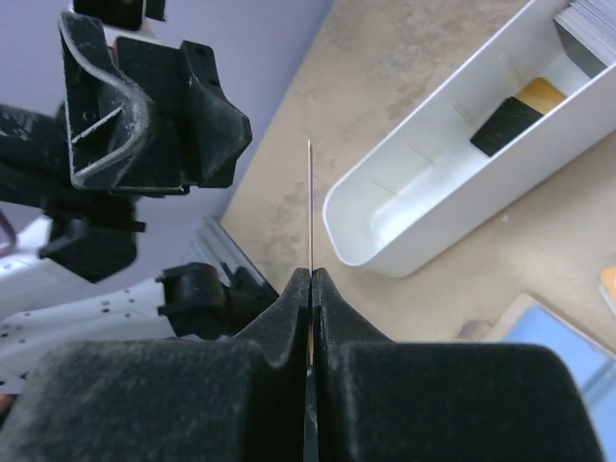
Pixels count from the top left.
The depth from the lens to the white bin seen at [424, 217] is thirty-two centimetres.
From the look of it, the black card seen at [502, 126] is thirty-six centimetres from the camera.
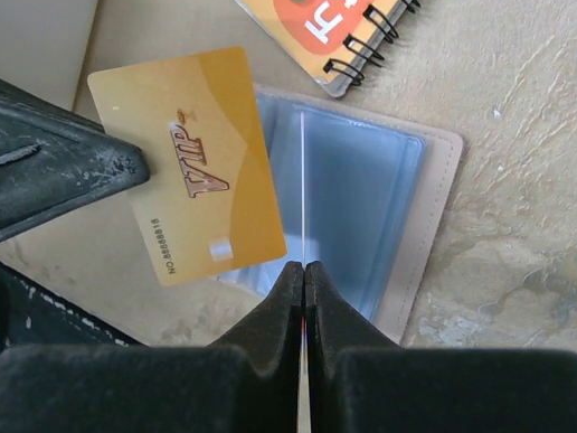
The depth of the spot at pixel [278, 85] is twenty centimetres.
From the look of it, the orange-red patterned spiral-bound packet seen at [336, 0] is seventeen centimetres from the camera.
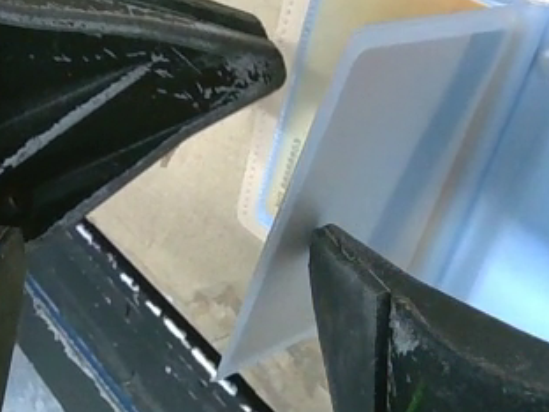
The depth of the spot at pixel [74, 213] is sixteen centimetres.
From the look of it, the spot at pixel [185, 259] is twenty-seven centimetres from the camera.
